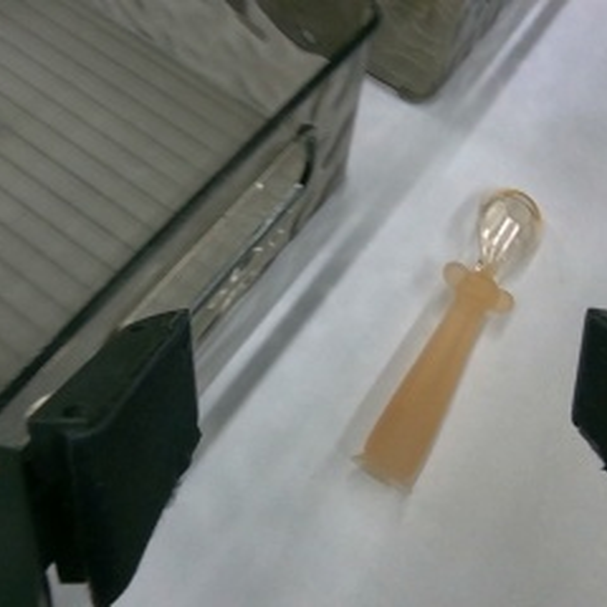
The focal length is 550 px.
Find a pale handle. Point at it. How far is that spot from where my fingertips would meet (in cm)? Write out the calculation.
Where the fingertips would meet: pixel (390, 340), depth ~ 11.4 cm
Pale handle: pixel (400, 436), depth ~ 17.3 cm
Ahead = object depth - fingertip depth = 17.3 - 11.4 = 5.9 cm
Right of the fingertips ~ 0.8 cm
Down from the fingertips ~ 3.4 cm
Distance = sqrt(ahead**2 + right**2 + down**2) = sqrt(5.9**2 + 0.8**2 + 3.4**2) = 6.9 cm
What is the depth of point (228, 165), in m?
0.128
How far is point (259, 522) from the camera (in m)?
0.170
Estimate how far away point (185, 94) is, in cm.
22.8
